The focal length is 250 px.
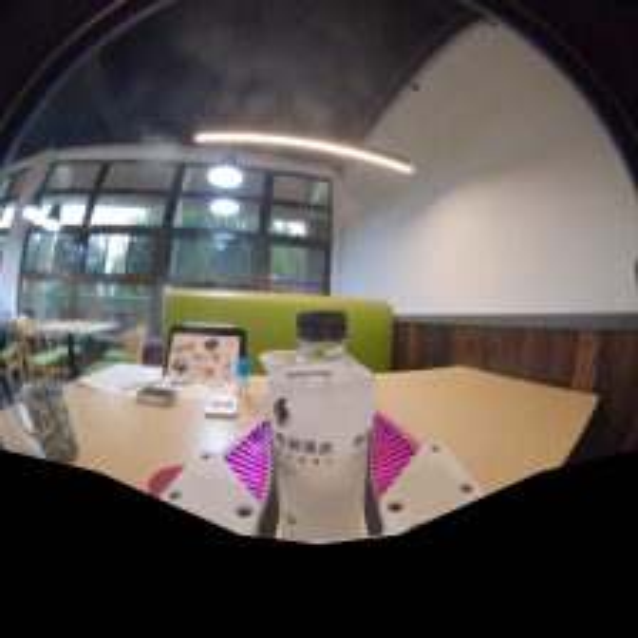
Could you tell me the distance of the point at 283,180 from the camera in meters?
2.719

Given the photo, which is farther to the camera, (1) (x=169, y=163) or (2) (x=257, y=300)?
(1) (x=169, y=163)

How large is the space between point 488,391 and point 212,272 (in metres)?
2.637

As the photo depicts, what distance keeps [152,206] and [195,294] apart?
6.667 ft

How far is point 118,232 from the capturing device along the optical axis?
2024 mm

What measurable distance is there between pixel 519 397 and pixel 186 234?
9.800 feet

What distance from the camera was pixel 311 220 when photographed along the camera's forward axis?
2.856 m

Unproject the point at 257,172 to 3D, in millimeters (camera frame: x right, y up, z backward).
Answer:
(-769, 1780, -2606)

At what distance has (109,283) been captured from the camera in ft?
6.621

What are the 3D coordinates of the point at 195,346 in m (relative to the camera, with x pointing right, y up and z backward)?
(-0.365, -0.083, -0.656)

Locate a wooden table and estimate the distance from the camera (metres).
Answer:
(485,414), 0.396 metres

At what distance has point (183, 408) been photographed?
1.326 feet

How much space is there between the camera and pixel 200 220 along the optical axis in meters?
2.419

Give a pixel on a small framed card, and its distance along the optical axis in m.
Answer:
(203,357), 0.643 m

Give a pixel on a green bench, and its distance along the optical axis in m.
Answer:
[243,314], 1.213 m

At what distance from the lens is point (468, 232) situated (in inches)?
39.51

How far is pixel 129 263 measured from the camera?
2118 mm

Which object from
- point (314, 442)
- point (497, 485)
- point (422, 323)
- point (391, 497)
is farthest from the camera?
point (422, 323)

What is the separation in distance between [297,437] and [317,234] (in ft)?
9.748

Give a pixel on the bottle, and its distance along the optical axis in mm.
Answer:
(317, 434), 97 mm

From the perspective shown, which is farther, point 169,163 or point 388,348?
point 169,163
